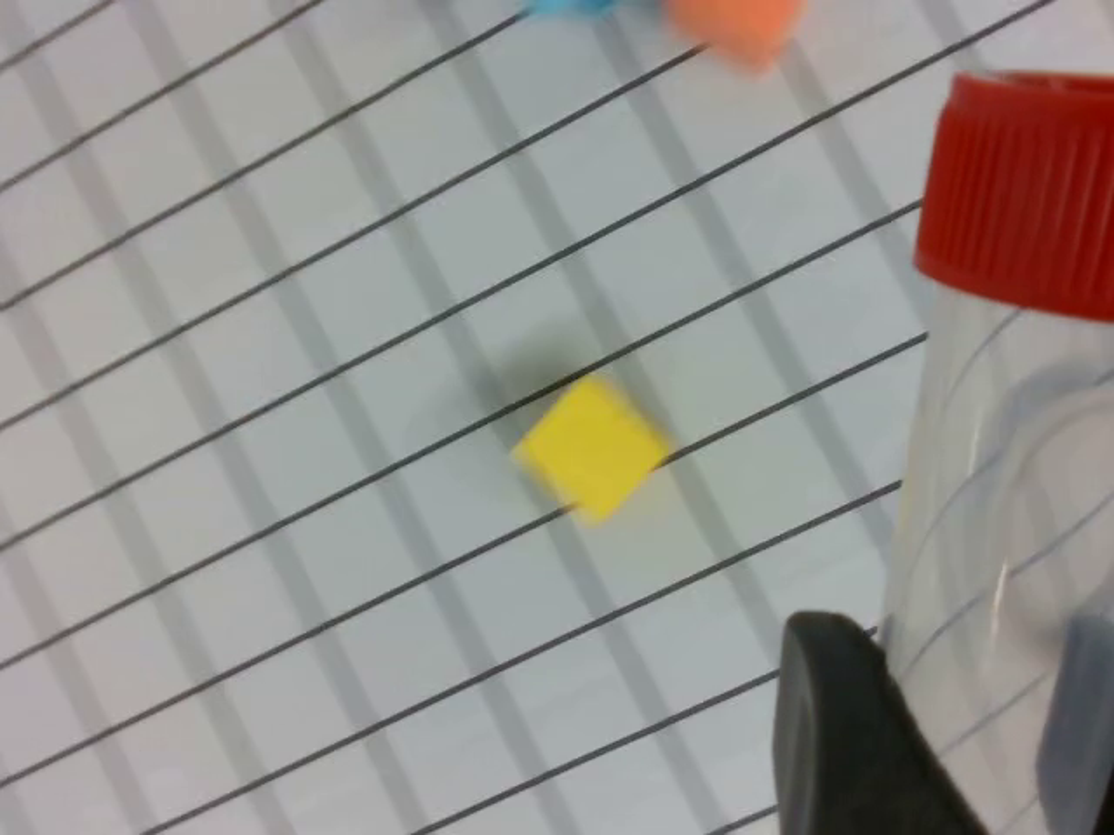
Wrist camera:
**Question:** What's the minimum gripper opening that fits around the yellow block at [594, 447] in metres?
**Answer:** Approx. 0.036 metres.

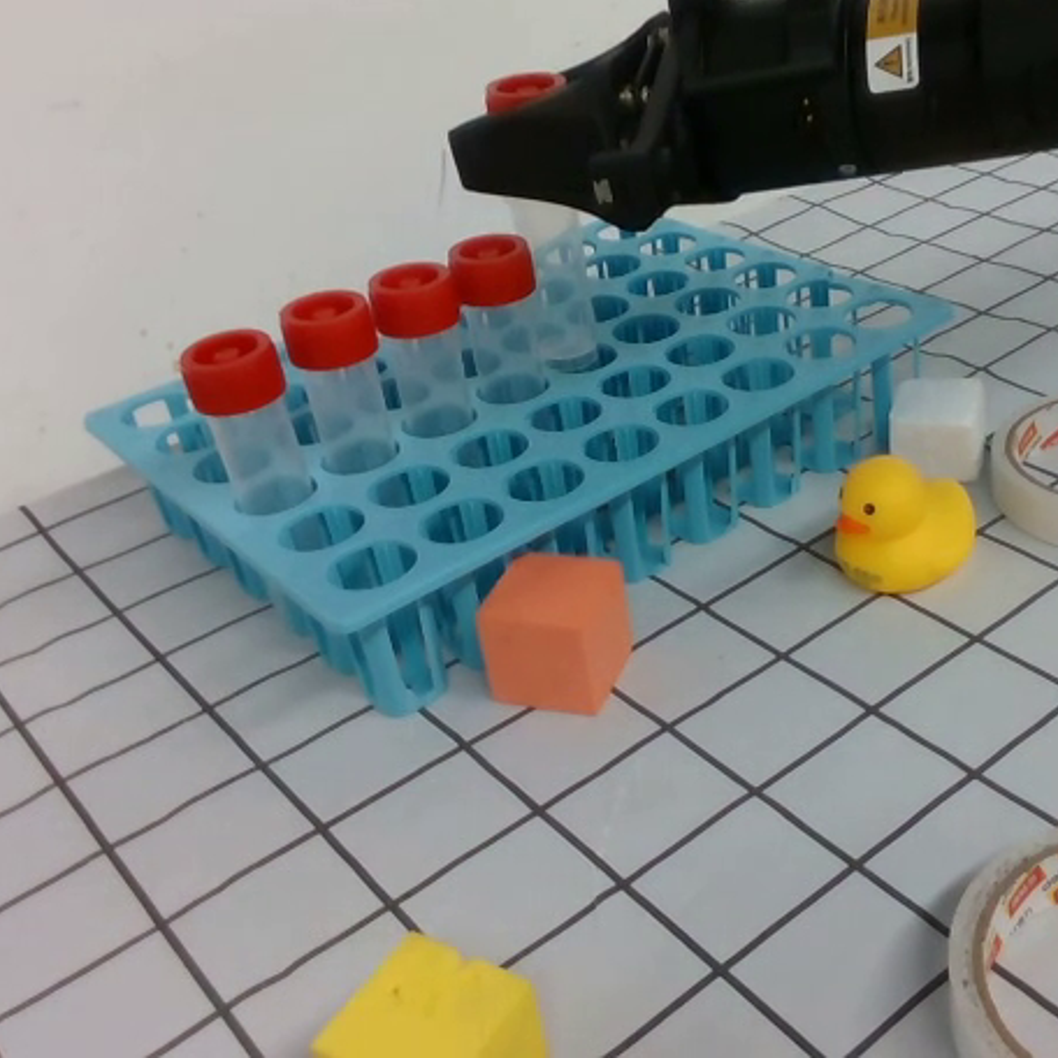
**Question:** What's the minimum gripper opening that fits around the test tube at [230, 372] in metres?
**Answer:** Approx. 0.024 metres.

